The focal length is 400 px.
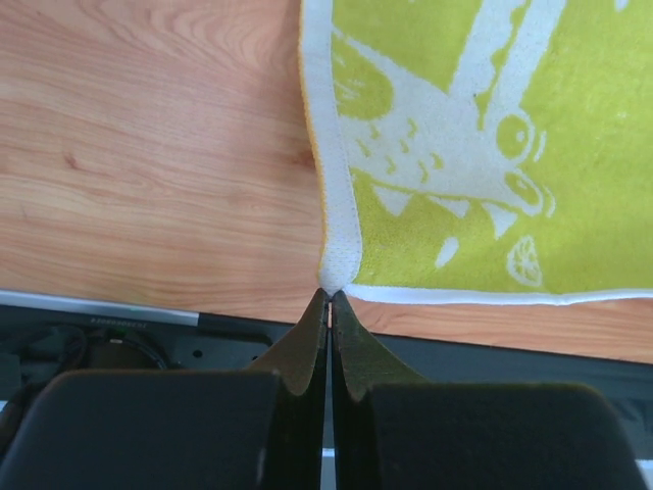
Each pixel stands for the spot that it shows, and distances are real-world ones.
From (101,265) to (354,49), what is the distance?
0.20 metres

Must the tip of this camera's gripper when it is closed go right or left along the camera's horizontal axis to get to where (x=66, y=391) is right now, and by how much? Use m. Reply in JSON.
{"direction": "left", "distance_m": 0.021}

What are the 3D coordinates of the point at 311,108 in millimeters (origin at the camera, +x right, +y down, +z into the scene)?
(-11, -68, 194)

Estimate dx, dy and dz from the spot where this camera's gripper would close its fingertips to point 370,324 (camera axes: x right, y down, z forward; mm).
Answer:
(29, 35, 143)

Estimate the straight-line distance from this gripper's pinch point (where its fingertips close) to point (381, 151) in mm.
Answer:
109

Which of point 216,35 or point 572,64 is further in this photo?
point 572,64

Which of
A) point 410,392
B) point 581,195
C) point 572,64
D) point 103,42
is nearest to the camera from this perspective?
point 410,392

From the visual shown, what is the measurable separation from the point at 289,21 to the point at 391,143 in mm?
82

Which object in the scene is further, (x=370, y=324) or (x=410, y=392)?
(x=370, y=324)

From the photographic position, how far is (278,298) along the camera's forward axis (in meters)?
0.27

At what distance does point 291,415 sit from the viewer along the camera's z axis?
4.5cm

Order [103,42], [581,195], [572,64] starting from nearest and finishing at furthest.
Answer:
1. [103,42]
2. [572,64]
3. [581,195]

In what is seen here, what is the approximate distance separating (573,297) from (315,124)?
8.69 inches

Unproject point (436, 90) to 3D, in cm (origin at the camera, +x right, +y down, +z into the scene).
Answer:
(5.7, -8.8, 22.1)

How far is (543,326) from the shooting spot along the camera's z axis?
31.7 centimetres

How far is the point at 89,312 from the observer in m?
0.26

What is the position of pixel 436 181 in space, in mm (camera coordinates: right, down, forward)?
(60, -39, 234)

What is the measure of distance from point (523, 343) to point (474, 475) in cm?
33.3

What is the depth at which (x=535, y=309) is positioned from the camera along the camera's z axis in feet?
1.01

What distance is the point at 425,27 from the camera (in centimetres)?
20.8

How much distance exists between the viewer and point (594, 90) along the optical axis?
23.7cm

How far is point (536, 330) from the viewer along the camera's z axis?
31.8cm

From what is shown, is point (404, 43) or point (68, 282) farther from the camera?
point (68, 282)

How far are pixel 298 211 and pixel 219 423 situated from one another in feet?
0.72

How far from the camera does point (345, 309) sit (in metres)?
0.12

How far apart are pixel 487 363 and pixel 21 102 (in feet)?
1.16

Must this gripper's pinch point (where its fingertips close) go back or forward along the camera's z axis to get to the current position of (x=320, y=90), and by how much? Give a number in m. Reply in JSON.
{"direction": "forward", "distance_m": 0.050}
